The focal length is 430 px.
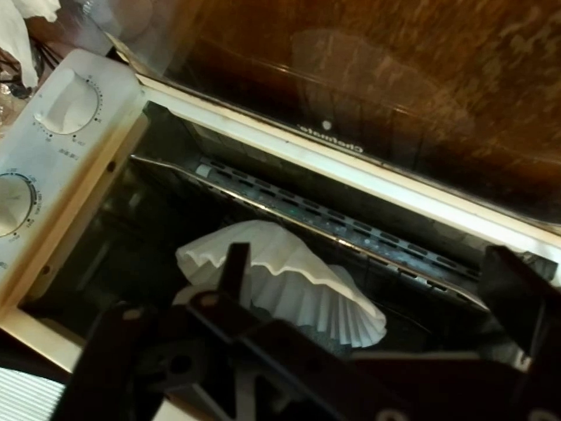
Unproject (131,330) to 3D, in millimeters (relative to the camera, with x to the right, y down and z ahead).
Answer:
(-35, 28, 101)

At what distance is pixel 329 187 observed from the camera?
0.318m

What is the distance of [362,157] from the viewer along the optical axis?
235 millimetres

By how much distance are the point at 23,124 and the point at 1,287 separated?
107 millimetres

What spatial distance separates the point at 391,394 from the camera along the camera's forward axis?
7.4cm

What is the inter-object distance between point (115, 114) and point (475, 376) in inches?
10.24

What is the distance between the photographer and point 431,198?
0.756 ft

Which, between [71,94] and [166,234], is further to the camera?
[166,234]

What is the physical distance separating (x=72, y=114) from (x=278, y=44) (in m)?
0.146

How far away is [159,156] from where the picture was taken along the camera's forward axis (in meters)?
0.322

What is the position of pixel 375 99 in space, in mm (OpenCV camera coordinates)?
(50, -59, 227)

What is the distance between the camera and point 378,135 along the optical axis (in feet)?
0.839

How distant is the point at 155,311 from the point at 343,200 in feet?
0.765

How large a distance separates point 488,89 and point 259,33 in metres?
0.113

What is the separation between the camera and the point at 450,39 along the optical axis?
16.6 cm

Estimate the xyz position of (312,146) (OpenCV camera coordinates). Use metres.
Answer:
(0.018, -0.036, 0.244)

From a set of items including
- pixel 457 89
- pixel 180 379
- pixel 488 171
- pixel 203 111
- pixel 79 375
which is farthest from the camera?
pixel 203 111

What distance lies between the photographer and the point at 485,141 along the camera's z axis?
215mm

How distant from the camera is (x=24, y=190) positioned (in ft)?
0.874

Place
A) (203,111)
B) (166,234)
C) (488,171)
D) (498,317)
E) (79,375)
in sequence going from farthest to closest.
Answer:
(166,234) → (203,111) → (488,171) → (498,317) → (79,375)

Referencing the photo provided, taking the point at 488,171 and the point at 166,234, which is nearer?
the point at 488,171

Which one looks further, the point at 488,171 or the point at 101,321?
the point at 488,171

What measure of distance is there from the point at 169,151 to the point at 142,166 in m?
0.031
